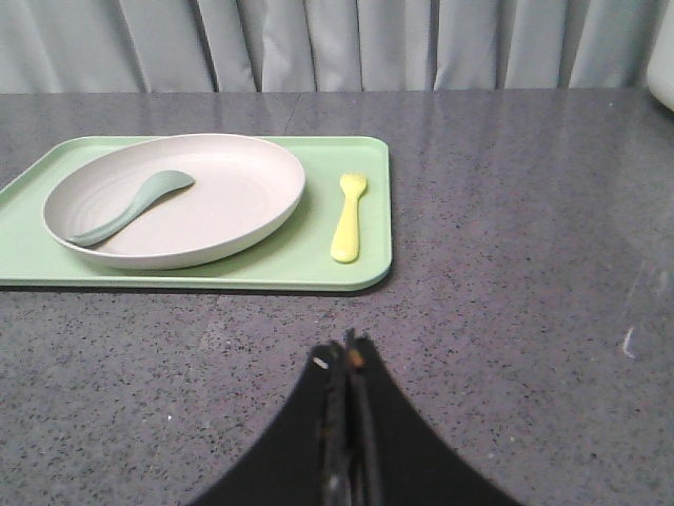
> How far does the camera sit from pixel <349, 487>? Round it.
0.10 m.
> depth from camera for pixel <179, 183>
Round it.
0.51 m.
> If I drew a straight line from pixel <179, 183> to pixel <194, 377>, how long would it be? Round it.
0.24 m.
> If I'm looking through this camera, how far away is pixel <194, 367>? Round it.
0.33 m.
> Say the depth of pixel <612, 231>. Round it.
0.44 m.
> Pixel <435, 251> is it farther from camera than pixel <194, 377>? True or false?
True.
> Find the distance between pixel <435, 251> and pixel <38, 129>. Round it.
0.55 m.
